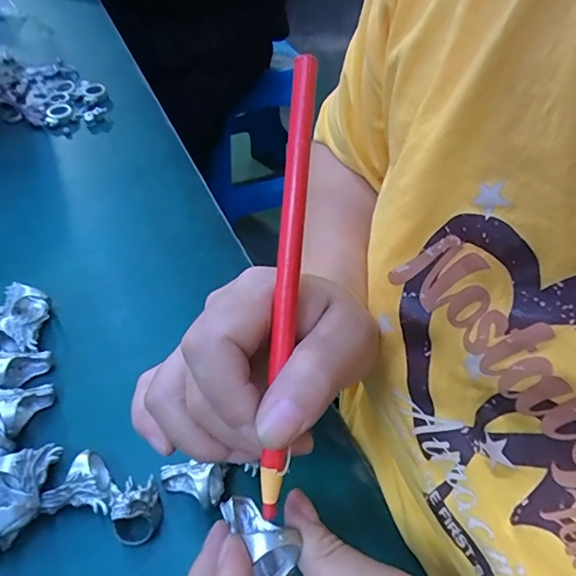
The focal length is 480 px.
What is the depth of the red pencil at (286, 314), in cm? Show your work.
Opposite edges: (304, 55), (271, 521)
Real size across the line of sight ≈ 17.1 cm
Size in pixels = √((304 − 271)² + (521 − 55)²) = 467 px
Depth = focal length × real size / size in pixels = 480 × 17.1 / 467 = 17.6 cm
